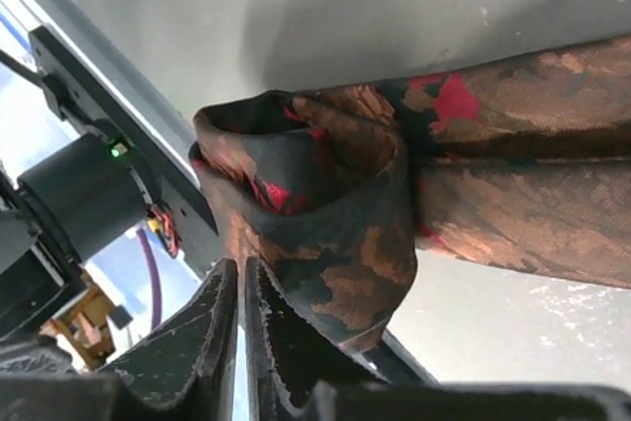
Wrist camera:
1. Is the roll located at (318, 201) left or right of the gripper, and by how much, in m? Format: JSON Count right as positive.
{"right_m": 0.019}
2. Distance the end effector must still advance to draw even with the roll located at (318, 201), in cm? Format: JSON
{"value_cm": 0.6}
